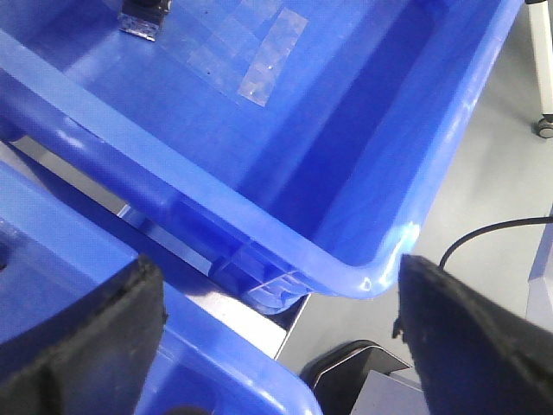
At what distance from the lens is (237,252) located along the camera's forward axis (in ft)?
0.782

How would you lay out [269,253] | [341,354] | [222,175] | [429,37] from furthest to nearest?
[341,354], [429,37], [222,175], [269,253]

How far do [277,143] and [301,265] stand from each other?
223mm

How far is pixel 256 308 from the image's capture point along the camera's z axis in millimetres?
321

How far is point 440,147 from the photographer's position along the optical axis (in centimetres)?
24.4

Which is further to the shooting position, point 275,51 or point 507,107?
point 507,107

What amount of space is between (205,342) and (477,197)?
1271 mm

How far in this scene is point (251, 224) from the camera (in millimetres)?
195

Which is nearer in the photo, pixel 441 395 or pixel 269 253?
pixel 441 395

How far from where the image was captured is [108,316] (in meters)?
0.082

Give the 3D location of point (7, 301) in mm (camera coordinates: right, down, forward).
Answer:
(-184, 77, 292)

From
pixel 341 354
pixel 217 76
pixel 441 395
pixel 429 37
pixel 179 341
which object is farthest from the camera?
pixel 341 354

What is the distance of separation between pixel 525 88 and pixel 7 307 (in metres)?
1.636

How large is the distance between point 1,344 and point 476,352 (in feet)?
0.270

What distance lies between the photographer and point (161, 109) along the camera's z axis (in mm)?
380

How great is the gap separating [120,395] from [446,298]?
72 millimetres

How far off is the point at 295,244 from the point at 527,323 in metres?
0.125

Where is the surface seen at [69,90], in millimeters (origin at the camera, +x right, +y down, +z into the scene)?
(-94, -44, 193)

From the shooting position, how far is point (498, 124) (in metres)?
1.395

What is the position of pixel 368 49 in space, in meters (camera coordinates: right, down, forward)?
(0.103, -0.156, 0.478)

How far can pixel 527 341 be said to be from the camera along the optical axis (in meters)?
0.072

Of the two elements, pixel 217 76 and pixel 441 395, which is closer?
pixel 441 395

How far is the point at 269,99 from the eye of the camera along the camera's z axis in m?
0.419
